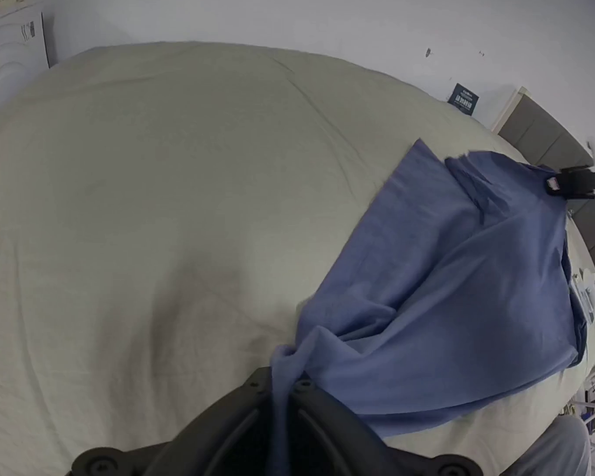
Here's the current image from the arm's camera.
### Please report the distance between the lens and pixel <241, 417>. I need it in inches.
Around 2.6in.

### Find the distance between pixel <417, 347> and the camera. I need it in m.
Around 0.151m.

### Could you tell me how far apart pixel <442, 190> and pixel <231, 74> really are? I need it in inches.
Around 16.3in.

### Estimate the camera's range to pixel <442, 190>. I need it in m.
Around 0.300m.

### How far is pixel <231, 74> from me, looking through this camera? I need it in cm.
Around 40.1cm.

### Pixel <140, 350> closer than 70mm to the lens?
Nope.

